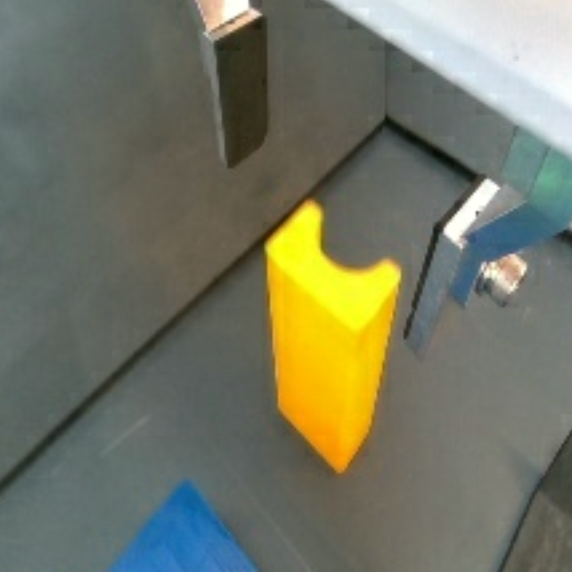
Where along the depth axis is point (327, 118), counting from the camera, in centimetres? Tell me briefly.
About 33.4 cm.
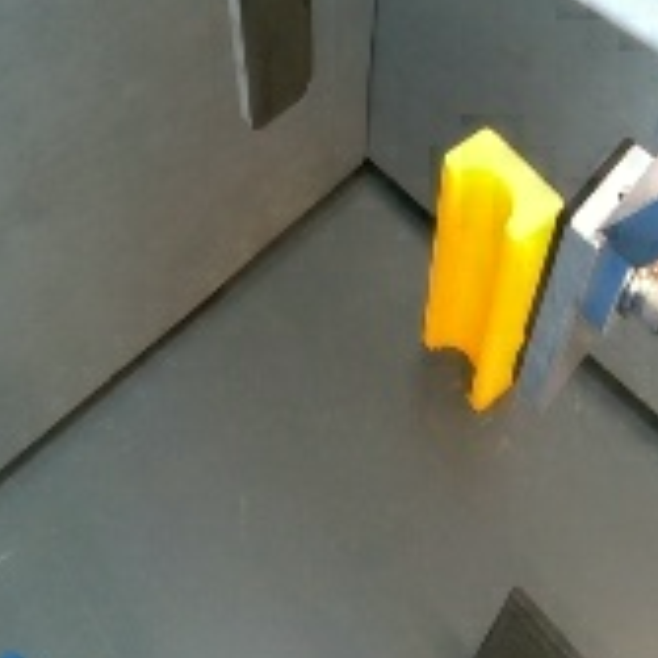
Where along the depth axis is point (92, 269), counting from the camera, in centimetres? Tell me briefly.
About 32.8 cm.
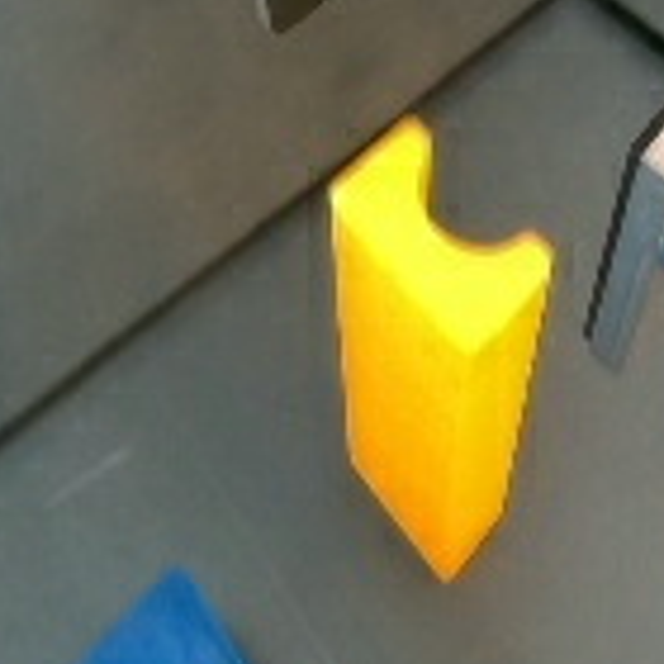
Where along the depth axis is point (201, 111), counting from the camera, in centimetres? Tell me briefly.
About 28.2 cm.
